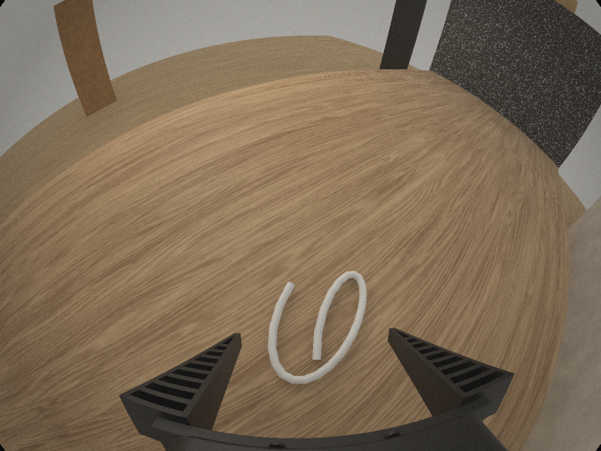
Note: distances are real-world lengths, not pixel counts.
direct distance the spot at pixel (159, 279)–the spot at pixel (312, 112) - 30.7 cm.
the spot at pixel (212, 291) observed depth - 16.3 cm.
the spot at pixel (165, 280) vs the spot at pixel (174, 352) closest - The spot at pixel (174, 352).
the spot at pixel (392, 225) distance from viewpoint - 21.3 cm.
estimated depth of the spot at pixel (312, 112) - 32.9 cm.
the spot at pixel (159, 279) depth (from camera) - 16.2 cm.
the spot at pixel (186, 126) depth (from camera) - 28.9 cm.
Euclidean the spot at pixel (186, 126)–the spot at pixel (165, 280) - 23.5 cm.
